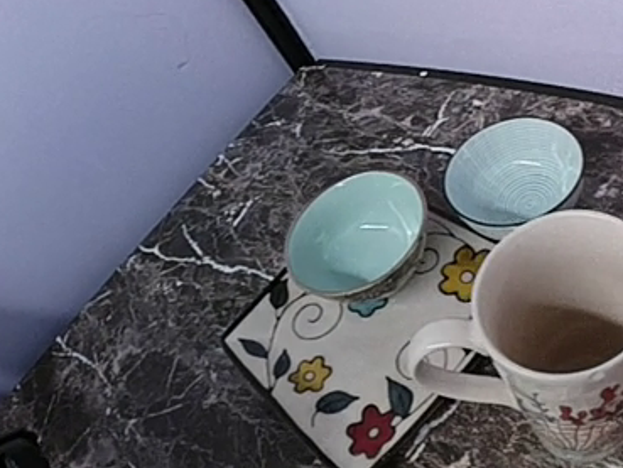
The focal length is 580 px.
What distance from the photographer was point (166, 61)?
0.738 m

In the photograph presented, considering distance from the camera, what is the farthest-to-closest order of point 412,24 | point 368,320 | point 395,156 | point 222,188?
point 222,188 > point 412,24 > point 395,156 > point 368,320

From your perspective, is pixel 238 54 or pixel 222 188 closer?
pixel 222 188

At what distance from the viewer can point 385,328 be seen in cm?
45.0

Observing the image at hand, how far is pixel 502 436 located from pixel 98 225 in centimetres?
57.8

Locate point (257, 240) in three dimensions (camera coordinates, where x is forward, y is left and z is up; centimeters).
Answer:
(61.4, 5.7, -0.7)

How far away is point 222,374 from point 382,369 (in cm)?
16.1

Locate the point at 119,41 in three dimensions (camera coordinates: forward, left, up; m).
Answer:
(0.689, 0.242, 0.251)

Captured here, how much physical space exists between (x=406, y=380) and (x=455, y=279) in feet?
0.297

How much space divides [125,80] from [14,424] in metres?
0.462

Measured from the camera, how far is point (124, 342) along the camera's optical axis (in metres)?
0.612

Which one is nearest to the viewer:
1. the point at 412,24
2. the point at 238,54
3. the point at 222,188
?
the point at 412,24

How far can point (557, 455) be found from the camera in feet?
1.055

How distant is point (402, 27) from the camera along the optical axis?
0.661 m

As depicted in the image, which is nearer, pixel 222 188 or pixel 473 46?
pixel 473 46

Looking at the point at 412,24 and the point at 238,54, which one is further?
the point at 238,54

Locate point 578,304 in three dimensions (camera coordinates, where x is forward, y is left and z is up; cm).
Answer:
(31.3, -15.7, -3.9)

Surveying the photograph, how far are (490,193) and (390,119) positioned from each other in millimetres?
212

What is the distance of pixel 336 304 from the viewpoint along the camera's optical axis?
19.23 inches

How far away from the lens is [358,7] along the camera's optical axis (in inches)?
26.89

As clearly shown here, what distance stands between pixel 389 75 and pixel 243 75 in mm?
235

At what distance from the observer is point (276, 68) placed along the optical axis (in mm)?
852

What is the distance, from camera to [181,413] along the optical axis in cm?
50.3
